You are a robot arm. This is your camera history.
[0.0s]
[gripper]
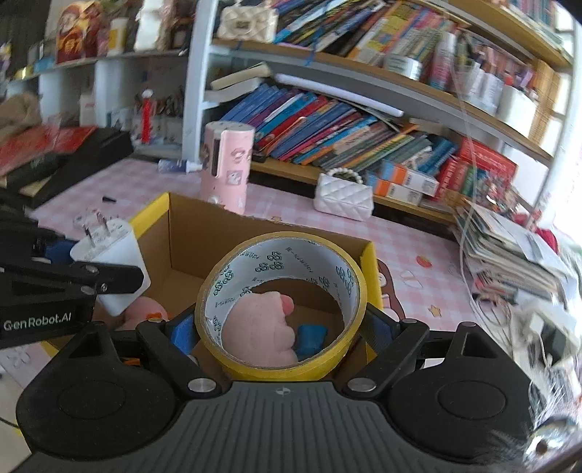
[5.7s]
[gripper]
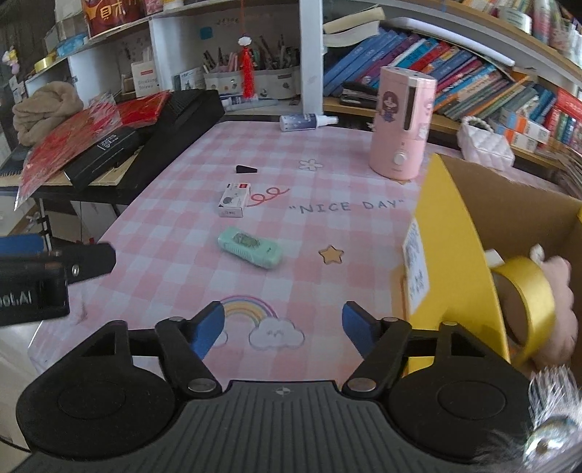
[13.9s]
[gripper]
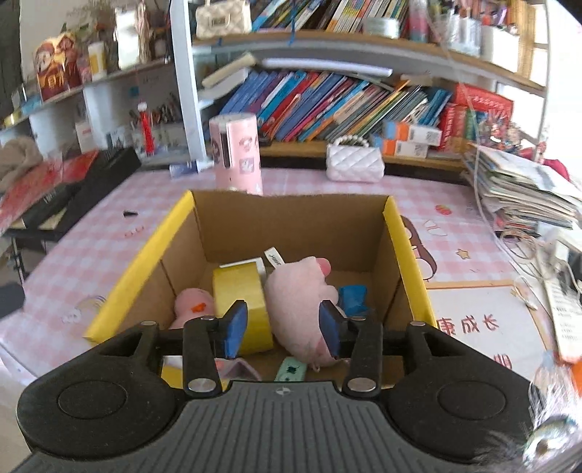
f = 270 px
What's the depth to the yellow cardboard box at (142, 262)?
Roughly 0.217 metres
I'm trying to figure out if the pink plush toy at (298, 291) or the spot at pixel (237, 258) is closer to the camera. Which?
The pink plush toy at (298, 291)
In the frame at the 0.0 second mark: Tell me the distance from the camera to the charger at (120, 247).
Roughly 0.141 metres
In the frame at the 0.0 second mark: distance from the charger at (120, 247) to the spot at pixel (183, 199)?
Roughly 0.153 metres
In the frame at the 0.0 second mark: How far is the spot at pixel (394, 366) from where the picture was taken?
Roughly 0.062 metres
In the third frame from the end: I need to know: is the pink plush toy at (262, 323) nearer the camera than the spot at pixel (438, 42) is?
Yep
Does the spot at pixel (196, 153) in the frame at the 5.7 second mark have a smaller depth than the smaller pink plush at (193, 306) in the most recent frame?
Nope
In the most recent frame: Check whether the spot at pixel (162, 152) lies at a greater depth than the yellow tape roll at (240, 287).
Yep
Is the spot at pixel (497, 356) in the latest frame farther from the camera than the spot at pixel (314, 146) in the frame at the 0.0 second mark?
Nope
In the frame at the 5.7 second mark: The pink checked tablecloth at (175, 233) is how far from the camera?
Roughly 0.306 metres
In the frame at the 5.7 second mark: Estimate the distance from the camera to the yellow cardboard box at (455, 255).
Roughly 0.147 metres
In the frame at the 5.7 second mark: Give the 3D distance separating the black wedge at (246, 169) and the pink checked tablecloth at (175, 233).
Roughly 0.152 metres
